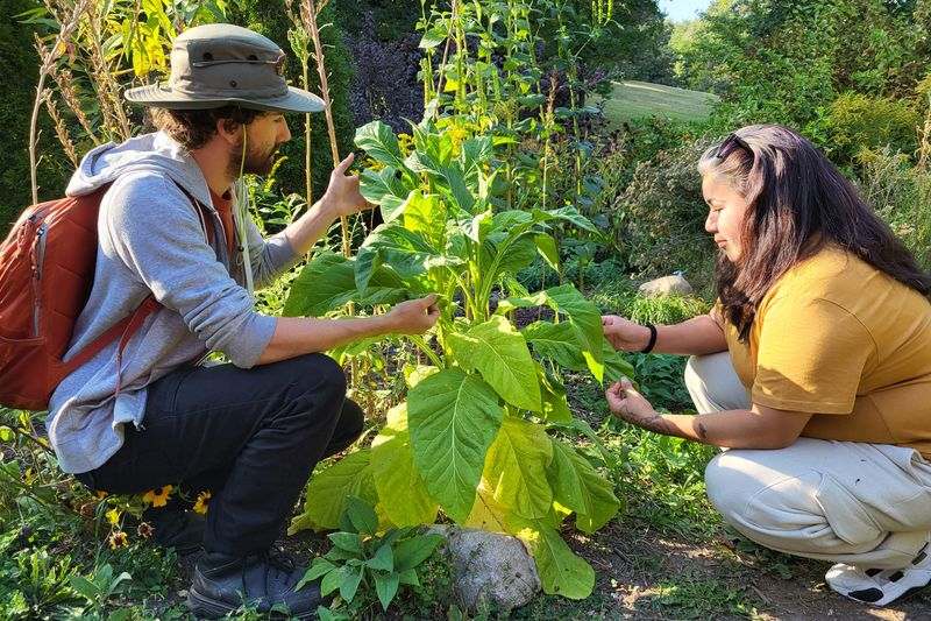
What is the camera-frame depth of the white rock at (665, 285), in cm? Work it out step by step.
Edges: (638, 289), (692, 288)
True size across the line of sight ≈ 32.4 cm
Size in pixels = √((692 − 638)² + (289 − 288)²) = 54 px
Focal length ≈ 810 px
Depth = focal length × true size ÷ size in pixels = 810 × 32.4 ÷ 54 = 486.0 cm
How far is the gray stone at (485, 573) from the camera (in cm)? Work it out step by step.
Edges: (430, 527), (538, 591)
True size across the line of sight ≈ 36.5 cm
Size in pixels = √((538 − 430)² + (591 − 527)²) = 126 px
Depth = focal length × true size ÷ size in pixels = 810 × 36.5 ÷ 126 = 234.6 cm
